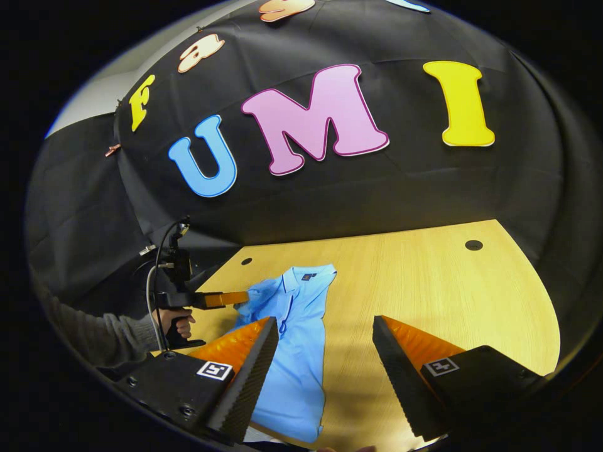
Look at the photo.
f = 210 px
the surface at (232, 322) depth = 45.8 cm.
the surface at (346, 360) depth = 26.4 cm.
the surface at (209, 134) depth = 57.5 cm.
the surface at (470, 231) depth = 44.0 cm.
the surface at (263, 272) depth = 67.2 cm.
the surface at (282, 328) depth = 37.9 cm.
